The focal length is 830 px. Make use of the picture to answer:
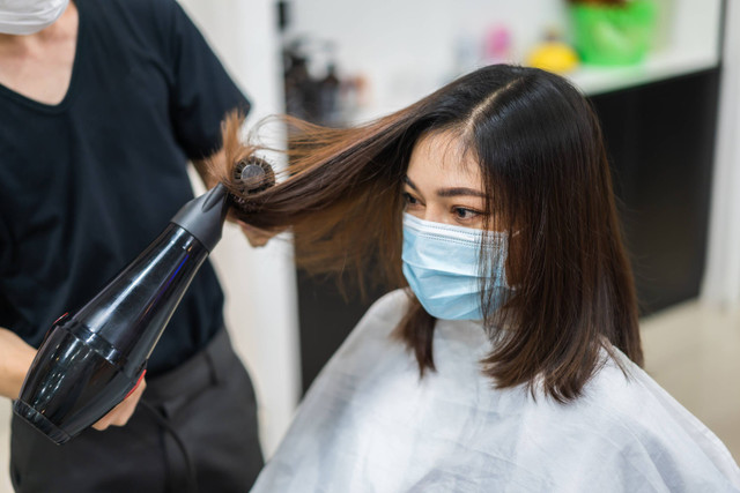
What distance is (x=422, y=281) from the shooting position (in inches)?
43.4

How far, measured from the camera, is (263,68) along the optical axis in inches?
85.4

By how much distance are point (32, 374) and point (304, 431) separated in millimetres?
510

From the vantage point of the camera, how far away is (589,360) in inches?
41.1

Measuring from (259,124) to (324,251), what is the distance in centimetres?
27

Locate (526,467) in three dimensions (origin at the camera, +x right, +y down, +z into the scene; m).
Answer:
(0.20, 0.28, 1.06)

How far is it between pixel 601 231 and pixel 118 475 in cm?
79

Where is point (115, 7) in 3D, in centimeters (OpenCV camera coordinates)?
(-38, -36, 123)

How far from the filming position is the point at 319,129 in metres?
1.19

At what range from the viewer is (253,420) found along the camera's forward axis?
1453mm

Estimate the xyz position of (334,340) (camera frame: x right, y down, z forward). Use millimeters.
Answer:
(-113, 301, 2658)

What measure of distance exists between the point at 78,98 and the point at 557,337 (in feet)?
2.41

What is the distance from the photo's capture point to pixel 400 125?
108cm

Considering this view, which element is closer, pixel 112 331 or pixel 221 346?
pixel 112 331

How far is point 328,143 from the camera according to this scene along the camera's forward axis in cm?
117

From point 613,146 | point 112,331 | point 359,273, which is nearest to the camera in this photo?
point 112,331

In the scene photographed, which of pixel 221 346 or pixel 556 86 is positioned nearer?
pixel 556 86

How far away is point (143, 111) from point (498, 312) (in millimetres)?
603

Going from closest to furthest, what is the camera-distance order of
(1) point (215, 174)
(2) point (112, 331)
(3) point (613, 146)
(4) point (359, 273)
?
(2) point (112, 331)
(1) point (215, 174)
(4) point (359, 273)
(3) point (613, 146)

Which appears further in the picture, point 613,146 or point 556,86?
point 613,146

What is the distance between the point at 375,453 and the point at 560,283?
0.41 metres

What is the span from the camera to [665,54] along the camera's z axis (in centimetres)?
338

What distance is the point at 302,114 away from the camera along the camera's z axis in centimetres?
250
